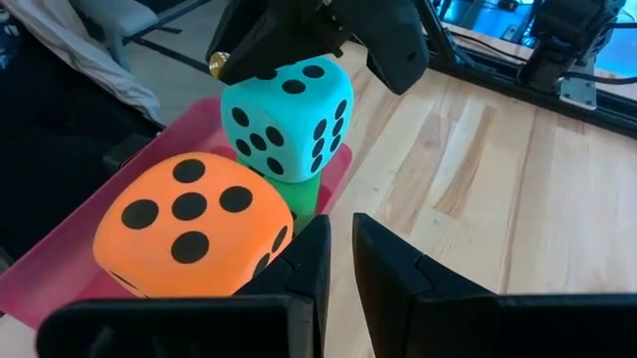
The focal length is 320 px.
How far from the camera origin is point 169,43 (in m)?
2.112

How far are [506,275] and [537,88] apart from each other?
33.3cm

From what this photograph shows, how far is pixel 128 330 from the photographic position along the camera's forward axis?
0.118 ft

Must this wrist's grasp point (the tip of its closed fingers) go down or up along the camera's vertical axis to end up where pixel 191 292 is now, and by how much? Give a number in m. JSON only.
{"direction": "down", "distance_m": 0.032}

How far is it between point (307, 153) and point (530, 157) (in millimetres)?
353

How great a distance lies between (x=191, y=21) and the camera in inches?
91.58

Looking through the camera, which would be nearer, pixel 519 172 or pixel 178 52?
pixel 519 172

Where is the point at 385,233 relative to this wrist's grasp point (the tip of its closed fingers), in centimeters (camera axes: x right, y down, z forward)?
(0.9, -0.3, -2.0)

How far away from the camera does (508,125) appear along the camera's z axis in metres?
0.471

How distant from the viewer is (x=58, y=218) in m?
0.553

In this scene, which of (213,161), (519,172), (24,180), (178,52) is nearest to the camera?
(213,161)

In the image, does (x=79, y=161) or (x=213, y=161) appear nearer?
(x=213, y=161)

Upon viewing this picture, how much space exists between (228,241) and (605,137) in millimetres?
570

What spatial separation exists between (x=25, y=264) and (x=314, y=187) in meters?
0.225

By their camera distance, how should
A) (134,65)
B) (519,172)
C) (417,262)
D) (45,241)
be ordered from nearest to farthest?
(417,262), (45,241), (519,172), (134,65)

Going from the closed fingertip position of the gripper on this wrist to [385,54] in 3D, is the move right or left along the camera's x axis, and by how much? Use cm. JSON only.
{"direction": "right", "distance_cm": 2.1}

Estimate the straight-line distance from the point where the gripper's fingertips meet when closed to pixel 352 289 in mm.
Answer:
215

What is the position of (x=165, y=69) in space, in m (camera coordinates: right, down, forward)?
(-0.884, -0.638, 1.890)

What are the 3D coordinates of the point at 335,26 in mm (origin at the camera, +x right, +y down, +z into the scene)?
(11, -85, 182)

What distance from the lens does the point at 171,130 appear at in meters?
0.333

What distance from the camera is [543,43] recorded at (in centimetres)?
46.1

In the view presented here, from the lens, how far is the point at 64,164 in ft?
1.780

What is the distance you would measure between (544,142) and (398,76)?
0.402 meters

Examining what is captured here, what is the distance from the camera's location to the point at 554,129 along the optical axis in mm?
473

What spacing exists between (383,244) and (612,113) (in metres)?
0.591

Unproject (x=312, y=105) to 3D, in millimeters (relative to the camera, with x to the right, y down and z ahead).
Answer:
(-3, -50, 223)
